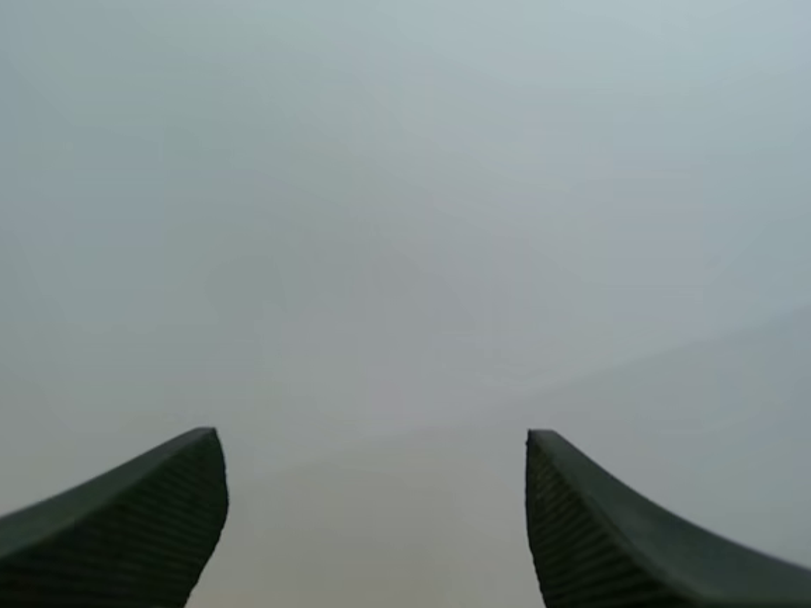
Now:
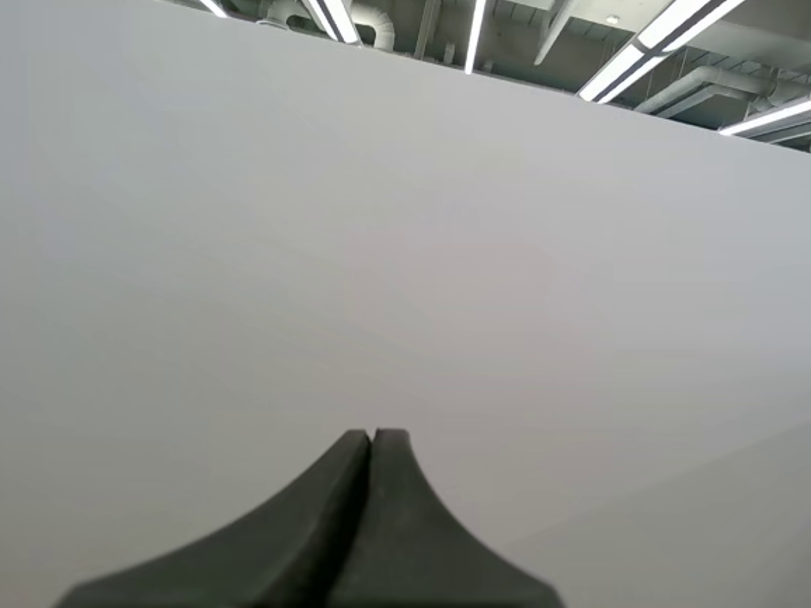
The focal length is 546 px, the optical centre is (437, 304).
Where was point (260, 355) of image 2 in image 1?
[254, 75]
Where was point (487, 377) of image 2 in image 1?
[622, 110]
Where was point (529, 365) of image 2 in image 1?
[696, 90]
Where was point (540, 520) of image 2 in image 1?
[675, 338]
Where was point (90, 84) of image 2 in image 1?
out of view
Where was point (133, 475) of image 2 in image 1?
[101, 262]
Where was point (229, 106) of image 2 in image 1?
out of view
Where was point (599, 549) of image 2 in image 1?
[755, 381]
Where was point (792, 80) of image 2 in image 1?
out of view
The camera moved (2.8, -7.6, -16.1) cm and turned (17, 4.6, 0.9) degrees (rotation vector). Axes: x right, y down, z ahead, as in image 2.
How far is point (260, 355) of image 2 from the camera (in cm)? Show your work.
In image 1: (254, 75)
Lens distortion: small
Without the rotation = (254, 75) rotated by (-17, -4.6, -0.9) degrees = (217, 248)
Shift in y = 248 - 355 = -107 px
Pixels from centre = 248 - 304 = -56 px
Depth = (focal length × move down - pixels from centre × move ahead) / shift = (546 × (-7.6) - (-56) × (-16.1)) / (-107) = (-4149.6 - 901.6) / (-107) = -5051.2 / (-107) = 47.2 cm
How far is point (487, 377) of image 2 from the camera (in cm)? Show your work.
In image 1: (622, 110)
Lens distortion: small
Without the rotation = (622, 110) rotated by (-17, -4.6, -0.9) degrees = (564, 280)
Shift in y = 280 - 377 = -97 px
Pixels from centre = 280 - 304 = -24 px
Depth = (focal length × move down - pixels from centre × move ahead) / shift = (546 × (-7.6) - (-24) × (-16.1)) / (-97) = (-4149.6 - 386.4) / (-97) = -4536 / (-97) = 46.8 cm
